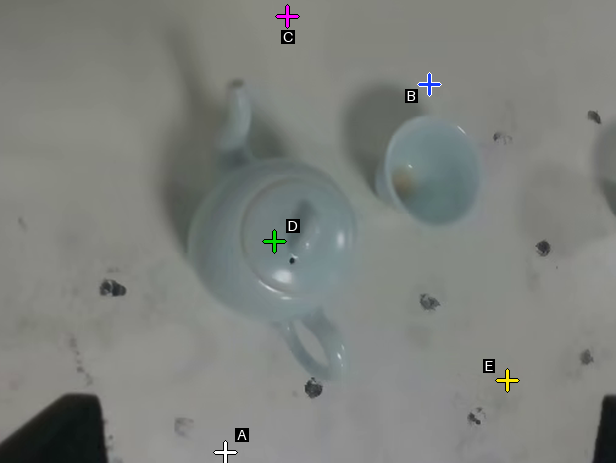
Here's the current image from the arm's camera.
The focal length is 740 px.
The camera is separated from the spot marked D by 29.1 cm.
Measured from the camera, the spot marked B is 41.7 cm away.
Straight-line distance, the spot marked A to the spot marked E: 17.0 cm.
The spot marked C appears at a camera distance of 38.5 cm.
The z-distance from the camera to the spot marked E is 42.3 cm.
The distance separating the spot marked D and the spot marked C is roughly 14.8 cm.
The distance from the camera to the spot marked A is 35.5 cm.
